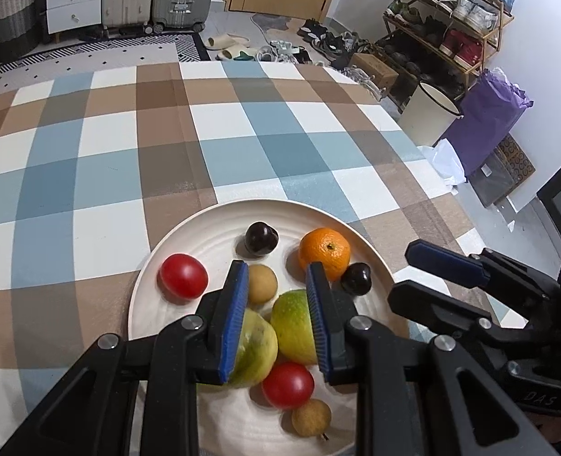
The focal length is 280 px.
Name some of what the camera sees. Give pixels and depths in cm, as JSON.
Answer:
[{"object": "cream plate", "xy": [214, 230], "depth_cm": 20.4}]

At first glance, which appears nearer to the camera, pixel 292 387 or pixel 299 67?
pixel 292 387

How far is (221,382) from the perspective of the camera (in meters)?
0.07

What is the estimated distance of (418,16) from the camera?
42.31 inches

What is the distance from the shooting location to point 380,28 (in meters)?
1.53

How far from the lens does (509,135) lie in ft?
3.26

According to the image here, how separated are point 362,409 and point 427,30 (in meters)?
1.63

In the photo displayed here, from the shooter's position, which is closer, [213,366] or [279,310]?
[213,366]

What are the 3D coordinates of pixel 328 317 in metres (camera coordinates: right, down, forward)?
(0.016, 0.030, 0.088)

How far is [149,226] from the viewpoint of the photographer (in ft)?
0.68

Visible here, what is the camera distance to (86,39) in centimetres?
101.1

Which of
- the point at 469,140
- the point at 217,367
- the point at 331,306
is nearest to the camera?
the point at 217,367

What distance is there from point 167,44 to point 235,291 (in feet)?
5.00

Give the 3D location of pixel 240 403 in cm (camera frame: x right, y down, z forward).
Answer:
(-2.5, 11.6, 15.6)

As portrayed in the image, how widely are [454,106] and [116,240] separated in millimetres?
1345

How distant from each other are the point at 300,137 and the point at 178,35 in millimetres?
1445

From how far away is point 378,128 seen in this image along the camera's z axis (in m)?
0.38

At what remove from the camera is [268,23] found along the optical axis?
5.279 feet
